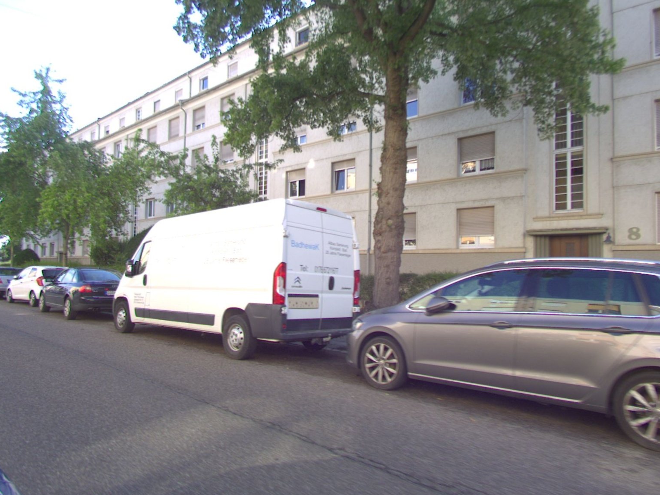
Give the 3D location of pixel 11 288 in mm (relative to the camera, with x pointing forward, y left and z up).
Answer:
(16663, 12451, -1554)

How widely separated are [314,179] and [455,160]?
828 cm

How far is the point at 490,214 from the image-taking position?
17798 millimetres

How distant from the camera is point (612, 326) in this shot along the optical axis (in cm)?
363

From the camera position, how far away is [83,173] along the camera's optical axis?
2423cm

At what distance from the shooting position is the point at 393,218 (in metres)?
11.0

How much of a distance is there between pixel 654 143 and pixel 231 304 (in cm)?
1490

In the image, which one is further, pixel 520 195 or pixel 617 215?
pixel 520 195

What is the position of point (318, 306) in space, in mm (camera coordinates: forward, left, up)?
(6768, 187, -899)

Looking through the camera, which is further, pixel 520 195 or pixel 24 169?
pixel 24 169

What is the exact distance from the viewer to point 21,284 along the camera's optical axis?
52.8 feet

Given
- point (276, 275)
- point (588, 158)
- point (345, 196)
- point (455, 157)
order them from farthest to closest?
1. point (345, 196)
2. point (455, 157)
3. point (588, 158)
4. point (276, 275)

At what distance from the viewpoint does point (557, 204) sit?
16.5 metres

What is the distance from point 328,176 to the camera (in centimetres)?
2339

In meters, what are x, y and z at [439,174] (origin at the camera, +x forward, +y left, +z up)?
(19.14, -4.86, 3.15)

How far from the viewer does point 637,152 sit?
1453 centimetres

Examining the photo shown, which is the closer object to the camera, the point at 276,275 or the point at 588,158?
the point at 276,275

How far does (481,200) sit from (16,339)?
16.1 meters

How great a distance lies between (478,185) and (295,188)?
42.3ft

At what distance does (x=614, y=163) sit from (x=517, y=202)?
3.33 metres

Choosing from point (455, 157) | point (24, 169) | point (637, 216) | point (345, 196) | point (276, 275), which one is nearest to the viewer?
point (276, 275)

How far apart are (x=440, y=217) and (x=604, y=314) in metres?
15.5

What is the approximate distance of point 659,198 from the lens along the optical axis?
1425 cm
